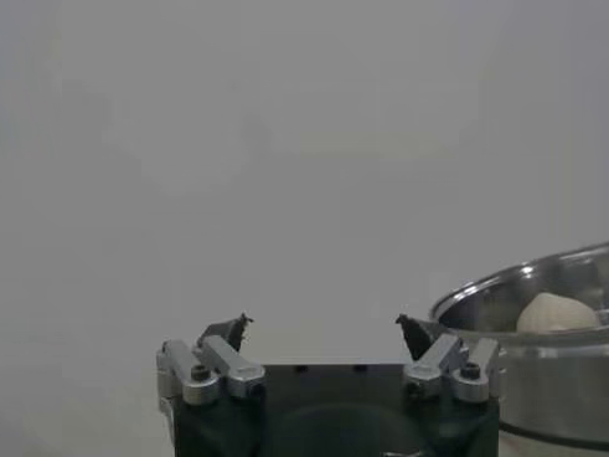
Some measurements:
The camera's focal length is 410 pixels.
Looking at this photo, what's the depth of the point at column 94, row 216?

Seen from the camera, the point at column 94, row 216 lies at a depth of 58.8 cm.

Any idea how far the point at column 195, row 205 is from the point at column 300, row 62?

Taking depth into account, the point at column 195, row 205 and the point at column 300, row 62 are 26.1 cm apart.

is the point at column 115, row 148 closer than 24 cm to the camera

no

